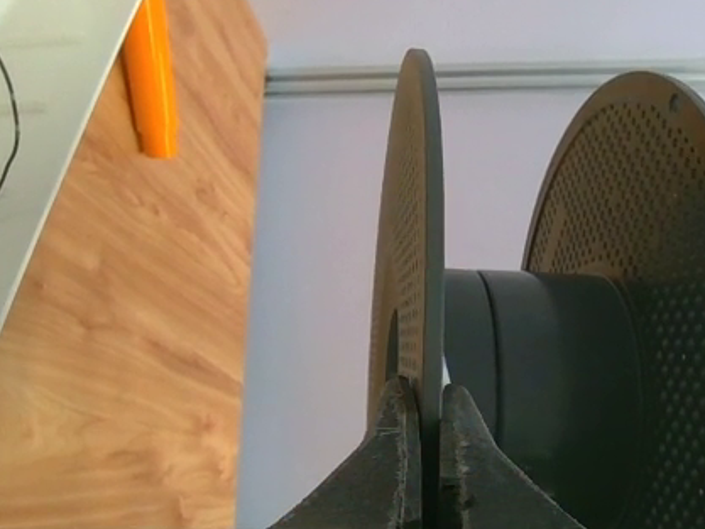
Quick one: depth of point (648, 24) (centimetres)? 89.7 centimetres
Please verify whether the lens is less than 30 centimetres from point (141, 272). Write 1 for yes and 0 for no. 0
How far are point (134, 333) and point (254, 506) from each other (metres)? 0.378 metres
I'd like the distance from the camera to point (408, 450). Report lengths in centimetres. 10.6 centimetres
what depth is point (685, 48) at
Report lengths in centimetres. 93.7 centimetres
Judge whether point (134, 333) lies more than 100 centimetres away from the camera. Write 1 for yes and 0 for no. 0
